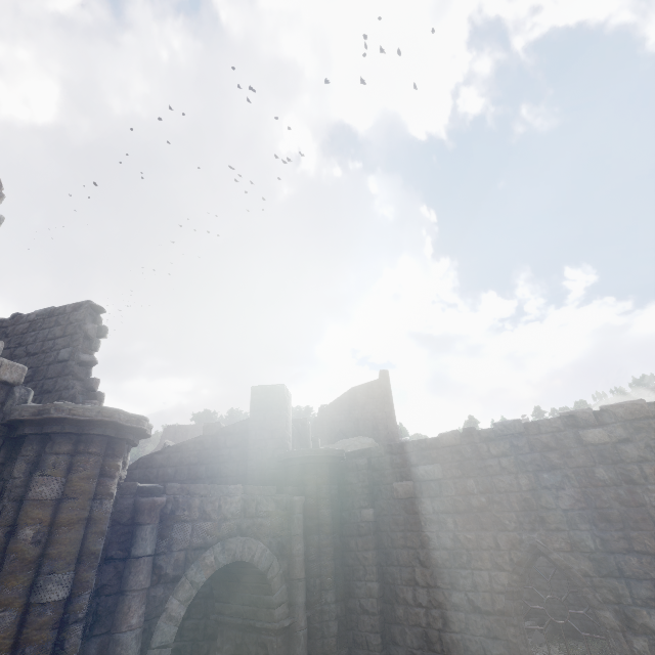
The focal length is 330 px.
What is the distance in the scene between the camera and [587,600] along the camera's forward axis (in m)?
6.82

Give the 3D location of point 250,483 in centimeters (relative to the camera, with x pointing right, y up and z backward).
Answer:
(-260, -526, -1103)

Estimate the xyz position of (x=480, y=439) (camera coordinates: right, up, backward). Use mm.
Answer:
(4205, -3080, -9000)

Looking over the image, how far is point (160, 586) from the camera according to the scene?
6184 millimetres

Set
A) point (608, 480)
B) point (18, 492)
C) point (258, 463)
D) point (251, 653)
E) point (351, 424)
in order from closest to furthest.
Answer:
point (18, 492) → point (608, 480) → point (251, 653) → point (258, 463) → point (351, 424)

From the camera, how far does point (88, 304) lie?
31.7 feet

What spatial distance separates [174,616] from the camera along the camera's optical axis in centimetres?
614

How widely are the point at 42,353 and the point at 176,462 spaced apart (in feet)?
18.3

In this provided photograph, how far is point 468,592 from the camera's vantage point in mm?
7926

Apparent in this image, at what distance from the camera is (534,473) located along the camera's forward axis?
7.99m

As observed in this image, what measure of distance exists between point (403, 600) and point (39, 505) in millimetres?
8728

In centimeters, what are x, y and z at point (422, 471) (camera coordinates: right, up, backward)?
(276, -420, -955)

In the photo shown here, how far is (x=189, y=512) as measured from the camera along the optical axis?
709 cm

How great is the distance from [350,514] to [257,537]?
3216 millimetres

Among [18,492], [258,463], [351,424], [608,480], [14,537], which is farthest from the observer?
[351,424]

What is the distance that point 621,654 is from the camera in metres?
6.19

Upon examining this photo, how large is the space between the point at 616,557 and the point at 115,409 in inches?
402

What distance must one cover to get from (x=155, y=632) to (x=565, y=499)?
28.9 ft

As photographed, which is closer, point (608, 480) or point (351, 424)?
point (608, 480)

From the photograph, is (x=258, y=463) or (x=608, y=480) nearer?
(x=608, y=480)

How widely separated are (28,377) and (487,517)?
1265 centimetres

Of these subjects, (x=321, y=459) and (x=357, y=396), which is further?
(x=357, y=396)

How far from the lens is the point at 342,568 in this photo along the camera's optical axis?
9633 mm
